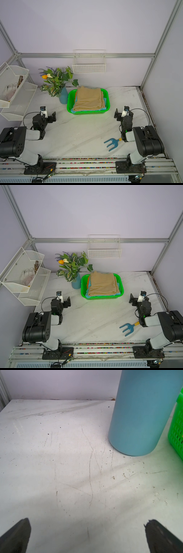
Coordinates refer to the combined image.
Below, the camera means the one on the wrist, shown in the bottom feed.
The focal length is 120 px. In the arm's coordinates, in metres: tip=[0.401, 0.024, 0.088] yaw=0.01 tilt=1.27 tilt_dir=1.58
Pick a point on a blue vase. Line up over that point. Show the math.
Blue vase: at (143, 407)
Where the gripper would land: (90, 547)
Offset right in the picture ≈ 0.075 m
Offset up in the picture ≈ 0.134 m
Picture right, in the arm's axes = (cos(yaw), sin(yaw)) = (cos(0.01), sin(0.01)) = (1.000, 0.010)
Picture up, in the arm's axes = (-sin(yaw), cos(yaw)) = (-0.010, 1.000)
Move = offset right × picture right + offset up × picture up = 0.075 × (1.000, 0.010) + 0.134 × (-0.010, 1.000) = (0.074, 0.135) m
New position = tip + move = (0.401, 0.024) + (0.074, 0.135) = (0.475, 0.159) m
Length of the move = √(0.074² + 0.135²) = 0.154 m
Lined up already (within 0.02 m)? 0.154 ≥ 0.02, so no
